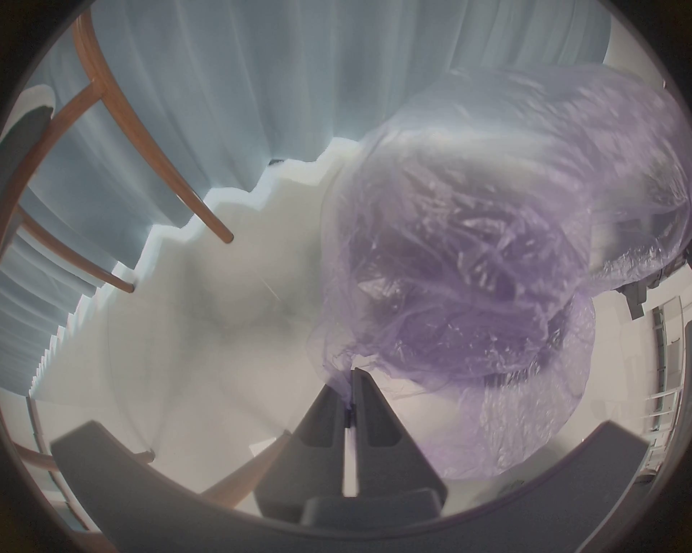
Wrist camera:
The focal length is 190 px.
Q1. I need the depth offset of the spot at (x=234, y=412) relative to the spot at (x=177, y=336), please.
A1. -1.9in

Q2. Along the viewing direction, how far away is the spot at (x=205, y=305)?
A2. 13.2in

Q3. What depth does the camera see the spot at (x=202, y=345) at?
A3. 11.9in

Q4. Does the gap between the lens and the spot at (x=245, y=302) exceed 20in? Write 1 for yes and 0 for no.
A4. 0

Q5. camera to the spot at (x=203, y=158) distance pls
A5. 13.1in

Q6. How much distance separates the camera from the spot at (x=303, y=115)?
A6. 13.0in

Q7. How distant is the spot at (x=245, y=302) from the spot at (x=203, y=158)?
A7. 14.3in

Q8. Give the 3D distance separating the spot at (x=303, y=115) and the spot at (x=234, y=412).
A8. 24.3in

